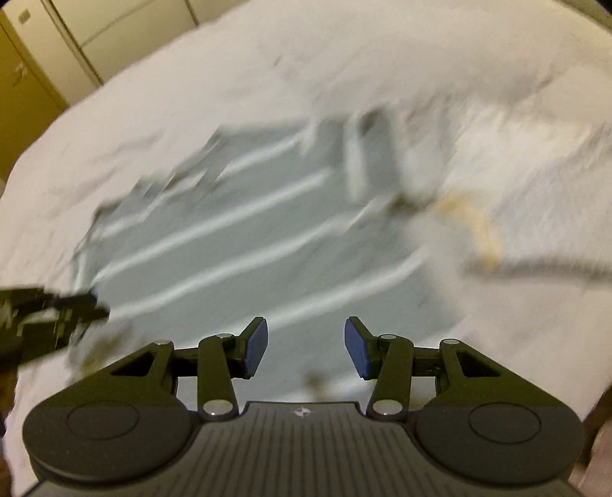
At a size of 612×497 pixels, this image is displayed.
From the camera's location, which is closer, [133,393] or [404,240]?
[133,393]

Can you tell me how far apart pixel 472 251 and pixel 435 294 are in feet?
0.206

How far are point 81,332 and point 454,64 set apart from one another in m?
0.668

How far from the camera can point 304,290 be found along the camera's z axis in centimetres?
26.0

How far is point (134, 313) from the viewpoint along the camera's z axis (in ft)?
0.950

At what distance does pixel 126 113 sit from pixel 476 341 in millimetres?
775

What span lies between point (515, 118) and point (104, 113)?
35.88 inches

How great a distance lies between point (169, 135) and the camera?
0.429 metres

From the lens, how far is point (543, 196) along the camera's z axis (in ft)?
0.712

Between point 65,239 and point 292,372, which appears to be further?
point 65,239

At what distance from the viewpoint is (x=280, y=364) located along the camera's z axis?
0.233m

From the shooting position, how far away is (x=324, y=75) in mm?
384

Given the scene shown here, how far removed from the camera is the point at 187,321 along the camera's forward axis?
0.893ft

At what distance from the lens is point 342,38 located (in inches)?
15.26

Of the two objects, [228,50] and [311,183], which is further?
[228,50]

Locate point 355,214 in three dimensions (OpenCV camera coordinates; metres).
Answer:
(0.049, -0.048, 0.287)

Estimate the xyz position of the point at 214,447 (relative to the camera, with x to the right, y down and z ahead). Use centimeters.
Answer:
(-1.8, 3.6, 4.4)

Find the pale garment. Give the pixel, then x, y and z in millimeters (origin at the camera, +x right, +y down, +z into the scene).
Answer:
(508, 199), at (207, -64, 235)
